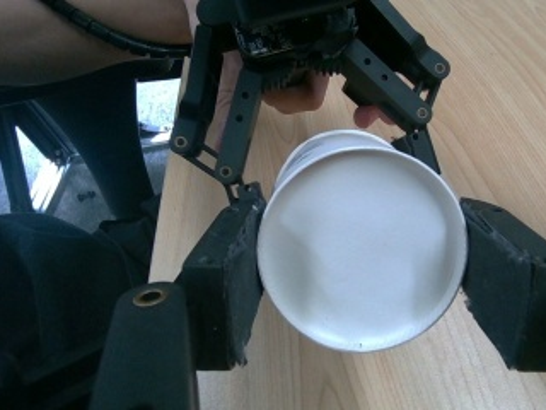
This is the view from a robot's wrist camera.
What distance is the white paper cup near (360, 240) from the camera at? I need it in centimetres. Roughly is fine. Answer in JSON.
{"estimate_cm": 9}
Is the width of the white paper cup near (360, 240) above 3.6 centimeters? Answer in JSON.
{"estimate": true}
